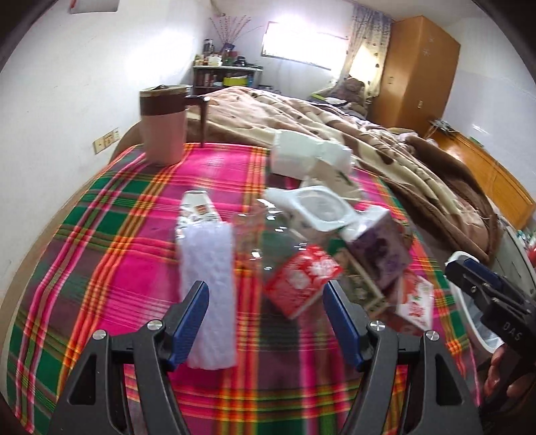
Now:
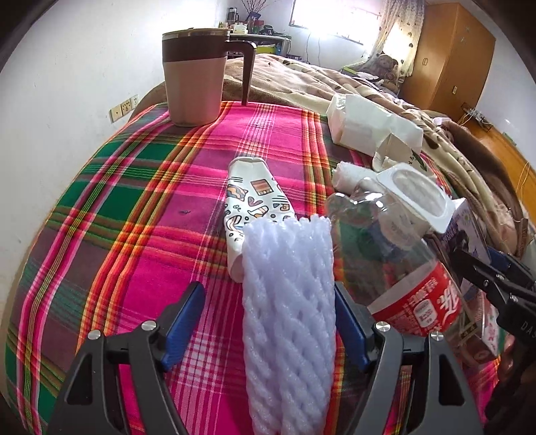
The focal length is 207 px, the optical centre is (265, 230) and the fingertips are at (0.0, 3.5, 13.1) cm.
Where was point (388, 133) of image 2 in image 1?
[317, 159]
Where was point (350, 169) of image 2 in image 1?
[273, 192]
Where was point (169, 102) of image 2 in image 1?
[145, 147]
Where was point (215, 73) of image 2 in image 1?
[178, 124]
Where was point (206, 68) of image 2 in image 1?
[171, 121]
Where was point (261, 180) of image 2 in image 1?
[202, 205]
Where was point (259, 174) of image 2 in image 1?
[201, 201]
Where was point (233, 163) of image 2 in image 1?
[184, 195]
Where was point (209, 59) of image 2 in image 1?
[173, 113]
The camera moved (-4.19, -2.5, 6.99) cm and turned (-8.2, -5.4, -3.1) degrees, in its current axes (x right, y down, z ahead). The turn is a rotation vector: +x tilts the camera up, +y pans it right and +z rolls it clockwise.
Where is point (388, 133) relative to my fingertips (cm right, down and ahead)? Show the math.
In image 1: (317, 159)
Lens distortion: too large to triangulate
Depth ≈ 21.4 cm
Right of the camera ≈ 16.3 cm
Down from the camera ≈ -12.9 cm
From the fingertips = (right, down, depth) - fingertips = (16.3, -12.9, 21.4) - (0.0, 3.5, 13.1) = (16.3, -16.4, 8.3) cm
Between the fingers? no
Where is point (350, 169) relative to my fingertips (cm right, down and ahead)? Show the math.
In image 1: (273, 192)
Lens distortion: too large to triangulate
Depth ≈ 17.5 cm
Right of the camera ≈ 8.0 cm
Down from the camera ≈ -5.8 cm
From the fingertips = (right, down, depth) - fingertips = (8.0, -5.8, 17.5) - (0.0, 3.5, 13.1) = (8.0, -9.3, 4.4) cm
Between the fingers? no
